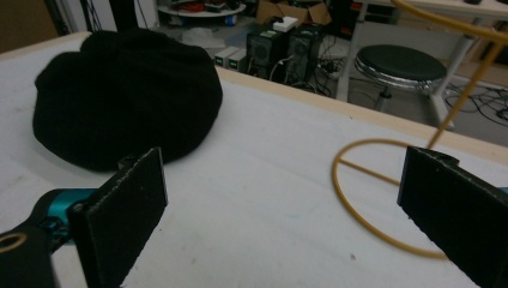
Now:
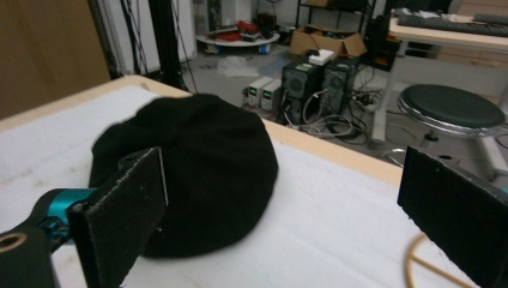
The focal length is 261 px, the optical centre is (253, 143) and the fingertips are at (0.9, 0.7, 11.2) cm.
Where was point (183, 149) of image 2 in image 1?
[123, 63]
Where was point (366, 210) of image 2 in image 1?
[304, 129]
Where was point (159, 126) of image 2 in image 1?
[100, 47]
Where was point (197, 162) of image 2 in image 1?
[138, 76]
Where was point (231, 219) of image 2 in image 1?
[175, 130]
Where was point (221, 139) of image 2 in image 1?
[162, 59]
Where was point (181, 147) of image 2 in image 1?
[120, 61]
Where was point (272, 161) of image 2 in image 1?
[216, 84]
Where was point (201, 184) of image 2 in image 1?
[143, 95]
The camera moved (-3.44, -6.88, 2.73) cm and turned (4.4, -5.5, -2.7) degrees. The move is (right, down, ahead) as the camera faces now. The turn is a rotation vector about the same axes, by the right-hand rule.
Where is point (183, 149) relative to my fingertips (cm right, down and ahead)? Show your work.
Match in image 1: (123, 63)
Lens distortion: small
With the camera's turn undone = (123, 63) rotated by (-4.4, 5.5, 2.7) degrees = (158, 82)
Disparity in y = 82 - 149 = -67 px
Pixels from centre = 82 - 143 = -61 px
Depth = (focal length * move down - pixels from centre * move ahead) / disparity = (261 * (-6.88) - (-61) * 2.73) / (-67) = (-1795.68 - (-166.53)) / (-67) = -1629.15 / (-67) = 24.3 cm
Right of the camera = (x - centre x) * depth / focal length = (183 - 253) * 24.3 / 261 = -6.5 cm
Down from the camera = (y - centre y) * depth / focal length = (149 - 143) * 24.3 / 261 = 0.6 cm
From the fingertips = (right, down, depth) - fingertips = (-6.5, 0.6, 24.3) - (0.9, 0.7, 11.2) = (-7.4, -0.1, 13.1) cm
Would the fingertips close on that exact spot? no
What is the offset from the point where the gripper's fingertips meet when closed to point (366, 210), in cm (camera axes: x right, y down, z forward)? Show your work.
Match in image 1: (304, 129)
Lens distortion: small
With the camera's turn undone = (304, 129) rotated by (-4.4, 5.5, 2.7) degrees = (331, 152)
Disparity in y = 152 - 210 = -58 px
Pixels from centre = 152 - 143 = 9 px
Depth = (focal length * move down - pixels from centre * move ahead) / disparity = (261 * (-6.88) - 9 * 2.73) / (-58) = (-1795.68 - 24.57) / (-58) = -1820.25 / (-58) = 31.4 cm
Right of the camera = (x - centre x) * depth / focal length = (366 - 253) * 31.4 / 261 = 13.6 cm
Down from the camera = (y - centre y) * depth / focal length = (210 - 143) * 31.4 / 261 = 8.1 cm
From the fingertips = (right, down, depth) - fingertips = (13.6, 8.1, 31.4) - (0.9, 0.7, 11.2) = (12.7, 7.4, 20.2) cm
Would the fingertips close on that exact spot? no
